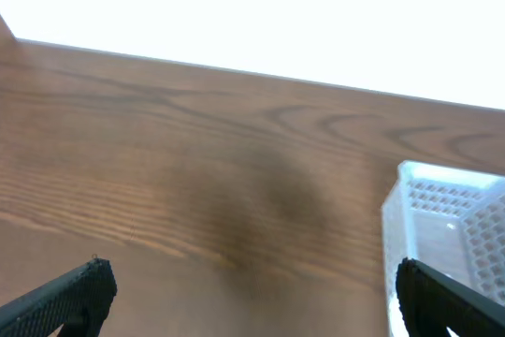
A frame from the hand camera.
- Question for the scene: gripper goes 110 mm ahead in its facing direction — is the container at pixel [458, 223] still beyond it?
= Yes
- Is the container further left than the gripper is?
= No
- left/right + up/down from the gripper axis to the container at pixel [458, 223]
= Right by 277 mm, down by 170 mm
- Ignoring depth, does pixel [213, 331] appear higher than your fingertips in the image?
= No
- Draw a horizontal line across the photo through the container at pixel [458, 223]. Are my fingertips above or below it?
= Below
